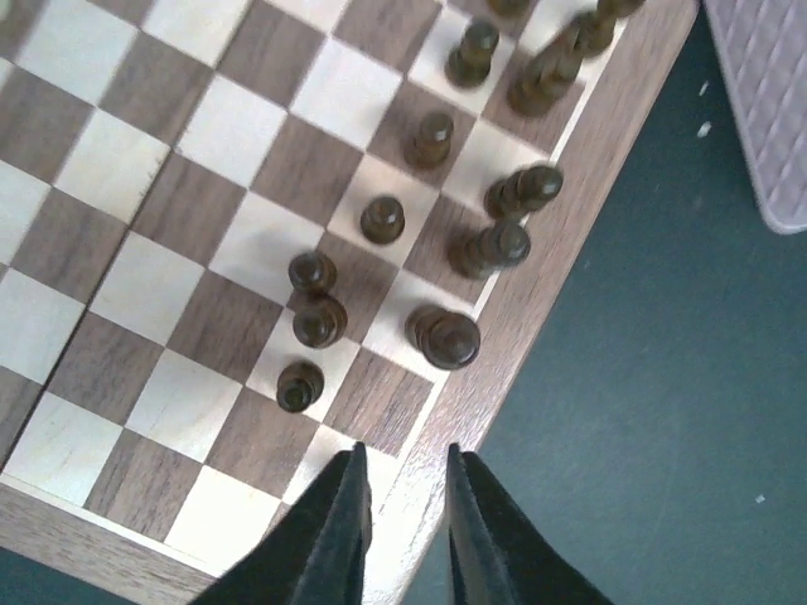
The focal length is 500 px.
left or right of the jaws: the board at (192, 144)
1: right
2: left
2: left
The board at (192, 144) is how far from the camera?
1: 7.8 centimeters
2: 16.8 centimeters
2: 16.8 centimeters
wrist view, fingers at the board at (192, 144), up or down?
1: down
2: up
2: up
